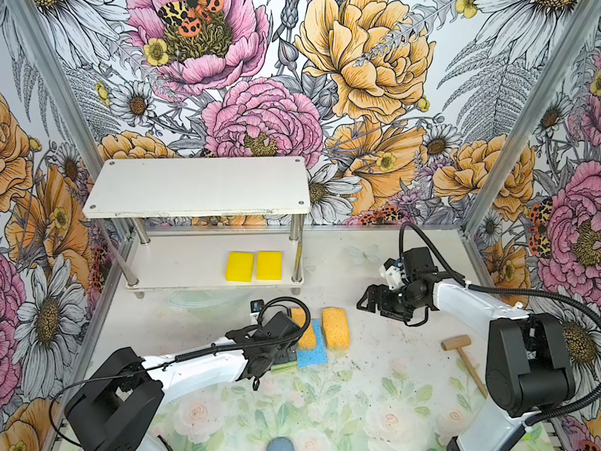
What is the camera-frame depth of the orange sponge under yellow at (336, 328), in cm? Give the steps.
Physical span ≈ 12.6 cm
Edges: (333, 306), (338, 351)
Span in pixels = √((338 − 333)² + (351 − 306)²) = 45 px
Focal length ≈ 360 px
Distance from the camera = focal length × physical span / span in pixels = 360 × 12.6 / 45 = 100.8 cm
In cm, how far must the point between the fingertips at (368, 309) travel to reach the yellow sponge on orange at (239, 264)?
38.2
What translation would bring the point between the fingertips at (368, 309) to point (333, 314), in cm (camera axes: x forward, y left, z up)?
3.5, 9.0, -1.8
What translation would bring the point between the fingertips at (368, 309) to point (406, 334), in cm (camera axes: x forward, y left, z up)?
2.8, -10.9, -7.1
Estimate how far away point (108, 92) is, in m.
0.932
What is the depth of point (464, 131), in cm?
102.7
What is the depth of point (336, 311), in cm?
99.7
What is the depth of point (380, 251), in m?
1.193
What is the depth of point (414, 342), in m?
0.968
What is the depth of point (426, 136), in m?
1.028
